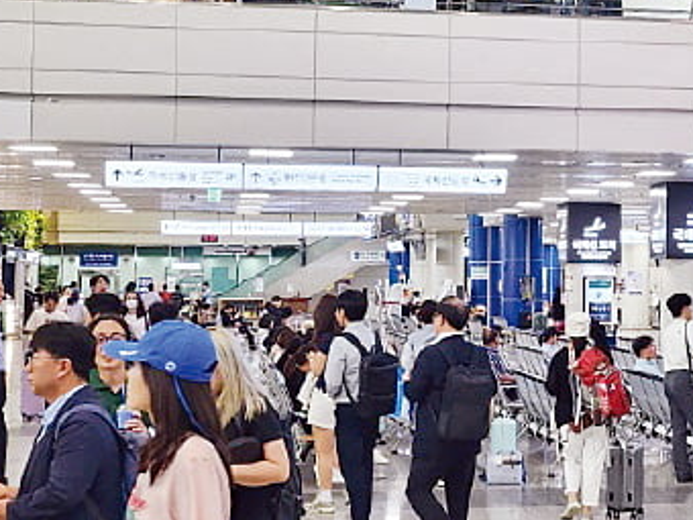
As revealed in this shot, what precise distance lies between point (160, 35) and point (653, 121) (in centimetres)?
584

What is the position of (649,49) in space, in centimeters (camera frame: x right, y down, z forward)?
(357, -248, 1319)

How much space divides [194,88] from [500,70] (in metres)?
3.53

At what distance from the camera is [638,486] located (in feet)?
28.0

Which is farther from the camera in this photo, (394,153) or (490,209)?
(490,209)

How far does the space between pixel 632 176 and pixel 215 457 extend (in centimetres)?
1431

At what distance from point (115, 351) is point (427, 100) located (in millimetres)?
10300

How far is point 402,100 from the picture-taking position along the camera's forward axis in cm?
1284

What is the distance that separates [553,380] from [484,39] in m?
5.64

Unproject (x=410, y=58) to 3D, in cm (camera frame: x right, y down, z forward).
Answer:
(74, -233, 1285)

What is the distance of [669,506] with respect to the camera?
9.00 meters

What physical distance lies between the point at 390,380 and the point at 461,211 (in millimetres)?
16882

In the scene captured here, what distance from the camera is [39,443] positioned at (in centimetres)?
313

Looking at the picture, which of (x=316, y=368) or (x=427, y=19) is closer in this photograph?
(x=316, y=368)

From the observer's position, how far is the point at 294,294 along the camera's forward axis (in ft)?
152

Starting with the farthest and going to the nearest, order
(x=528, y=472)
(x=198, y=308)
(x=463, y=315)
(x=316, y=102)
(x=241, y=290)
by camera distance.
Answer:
(x=241, y=290)
(x=198, y=308)
(x=316, y=102)
(x=528, y=472)
(x=463, y=315)

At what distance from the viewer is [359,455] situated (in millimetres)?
7465

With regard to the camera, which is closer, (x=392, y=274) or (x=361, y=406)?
(x=361, y=406)

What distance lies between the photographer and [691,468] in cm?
1031

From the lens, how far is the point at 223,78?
12.5 meters

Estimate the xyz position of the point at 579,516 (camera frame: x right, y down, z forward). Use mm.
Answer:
(1742, 1918, 8341)

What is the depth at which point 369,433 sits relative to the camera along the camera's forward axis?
742 centimetres

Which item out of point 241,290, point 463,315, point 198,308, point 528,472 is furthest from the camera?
point 241,290
